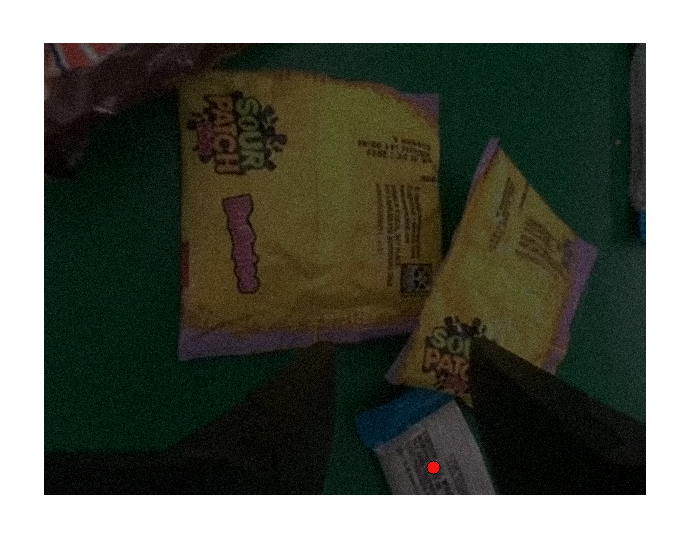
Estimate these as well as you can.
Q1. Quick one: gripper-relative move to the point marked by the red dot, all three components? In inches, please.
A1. right by 0.4, down by 1.6, forward by 0.4

